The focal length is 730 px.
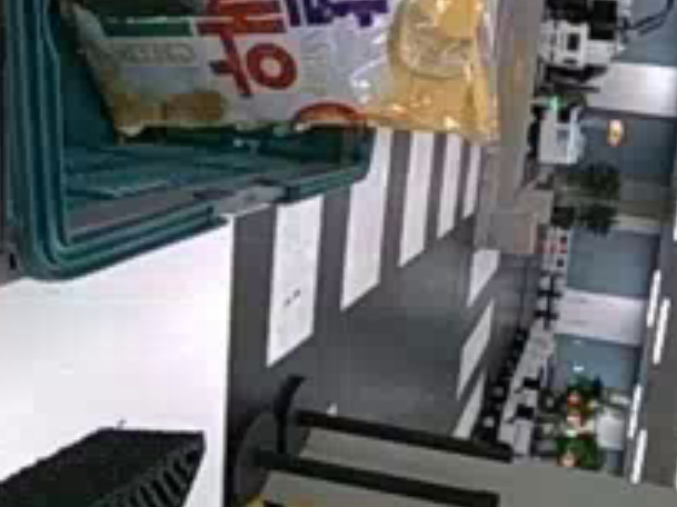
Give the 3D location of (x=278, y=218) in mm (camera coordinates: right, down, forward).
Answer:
(-194, -123, 2583)

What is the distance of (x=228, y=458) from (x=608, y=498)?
4.919 ft

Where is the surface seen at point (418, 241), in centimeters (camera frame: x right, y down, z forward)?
(51.9, -7.4, 458.8)

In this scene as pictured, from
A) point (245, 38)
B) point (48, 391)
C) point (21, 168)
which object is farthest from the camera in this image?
point (48, 391)

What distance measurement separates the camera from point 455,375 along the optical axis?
22.036 ft

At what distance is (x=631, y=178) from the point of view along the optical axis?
12.317m

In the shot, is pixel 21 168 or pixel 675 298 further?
pixel 675 298

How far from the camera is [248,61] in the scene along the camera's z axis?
401 mm

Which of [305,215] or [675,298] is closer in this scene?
[305,215]

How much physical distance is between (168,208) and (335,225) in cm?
282.7

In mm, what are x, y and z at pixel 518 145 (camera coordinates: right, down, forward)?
(1831, -1102, 7137)

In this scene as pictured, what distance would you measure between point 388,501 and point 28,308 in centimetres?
242.3

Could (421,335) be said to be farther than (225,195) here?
Yes

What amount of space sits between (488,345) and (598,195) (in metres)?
5.273

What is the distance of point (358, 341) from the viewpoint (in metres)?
3.696

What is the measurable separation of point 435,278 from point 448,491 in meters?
2.899

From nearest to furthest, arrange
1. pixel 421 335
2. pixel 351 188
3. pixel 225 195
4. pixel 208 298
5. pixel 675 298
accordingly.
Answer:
1. pixel 225 195
2. pixel 208 298
3. pixel 351 188
4. pixel 421 335
5. pixel 675 298

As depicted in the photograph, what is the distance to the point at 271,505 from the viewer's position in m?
2.661

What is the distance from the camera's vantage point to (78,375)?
19.94 inches

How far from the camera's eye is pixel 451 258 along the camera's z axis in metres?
5.735

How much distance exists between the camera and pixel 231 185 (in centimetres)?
35.3

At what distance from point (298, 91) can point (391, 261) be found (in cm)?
364.8

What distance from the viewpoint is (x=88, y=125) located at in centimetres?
47.3
